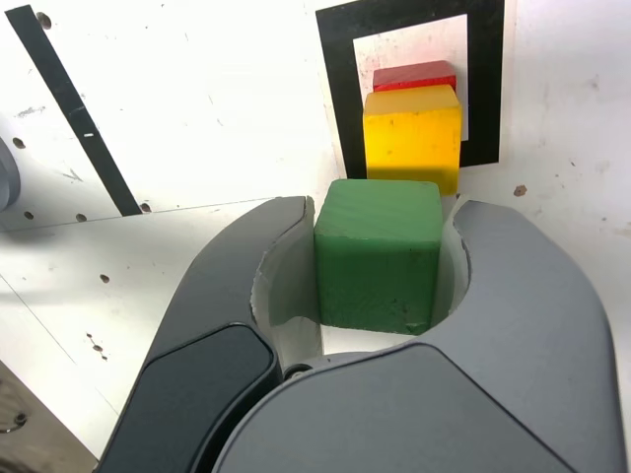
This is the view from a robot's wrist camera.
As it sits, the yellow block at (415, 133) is eight centimetres tall.
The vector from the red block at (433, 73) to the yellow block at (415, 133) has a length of five centimetres.
